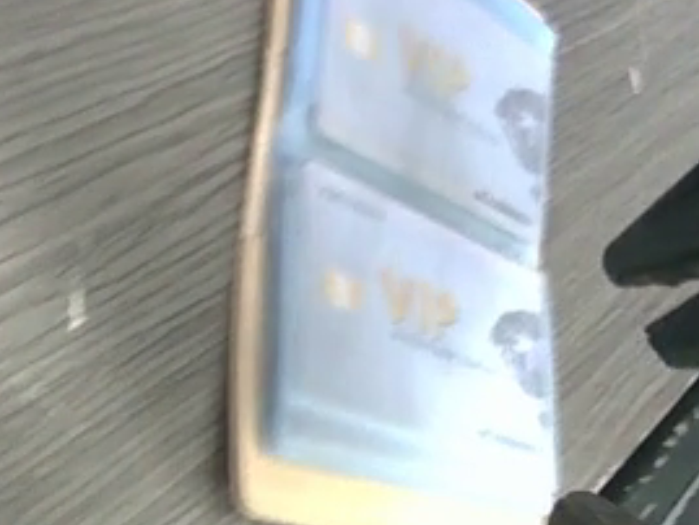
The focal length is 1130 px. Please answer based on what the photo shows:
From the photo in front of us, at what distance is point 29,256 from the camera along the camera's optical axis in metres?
0.197

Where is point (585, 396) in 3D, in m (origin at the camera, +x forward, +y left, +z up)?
(0.322, -0.067, -0.039)

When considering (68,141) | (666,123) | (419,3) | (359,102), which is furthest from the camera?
(666,123)

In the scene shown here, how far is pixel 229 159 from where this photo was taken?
237 millimetres

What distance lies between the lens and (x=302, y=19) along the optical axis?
25.3cm

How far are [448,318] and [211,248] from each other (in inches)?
2.51

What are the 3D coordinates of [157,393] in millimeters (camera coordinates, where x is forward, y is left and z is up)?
(212, 37, -25)

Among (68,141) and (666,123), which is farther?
(666,123)

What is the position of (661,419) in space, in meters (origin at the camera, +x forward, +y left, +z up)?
(0.358, -0.098, -0.050)

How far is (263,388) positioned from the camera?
8.94 inches

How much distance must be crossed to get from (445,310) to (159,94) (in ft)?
0.273

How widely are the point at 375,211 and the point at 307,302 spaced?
0.030m

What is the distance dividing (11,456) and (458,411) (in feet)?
0.366

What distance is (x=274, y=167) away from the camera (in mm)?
241

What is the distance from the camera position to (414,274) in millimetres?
259

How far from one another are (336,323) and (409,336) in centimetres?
2.1

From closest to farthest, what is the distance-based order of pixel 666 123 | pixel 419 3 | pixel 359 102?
1. pixel 359 102
2. pixel 419 3
3. pixel 666 123

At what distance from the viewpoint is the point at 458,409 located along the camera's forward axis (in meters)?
0.262

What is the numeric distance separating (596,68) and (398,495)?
0.555 ft

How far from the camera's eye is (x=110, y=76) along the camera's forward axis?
8.59 inches

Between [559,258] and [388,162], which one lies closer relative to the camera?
[388,162]

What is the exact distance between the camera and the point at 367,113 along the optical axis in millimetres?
257
